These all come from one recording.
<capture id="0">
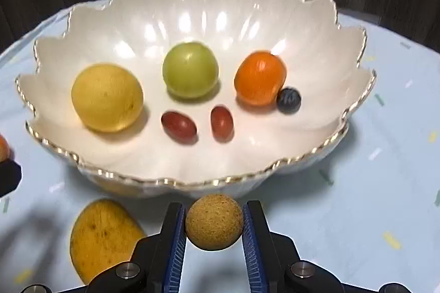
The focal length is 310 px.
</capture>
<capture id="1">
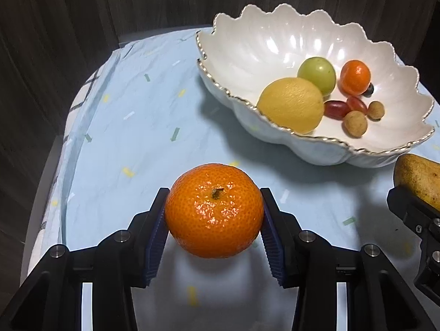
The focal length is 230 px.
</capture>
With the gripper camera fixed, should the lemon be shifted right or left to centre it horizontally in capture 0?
Right

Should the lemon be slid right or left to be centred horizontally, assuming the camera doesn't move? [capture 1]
Left

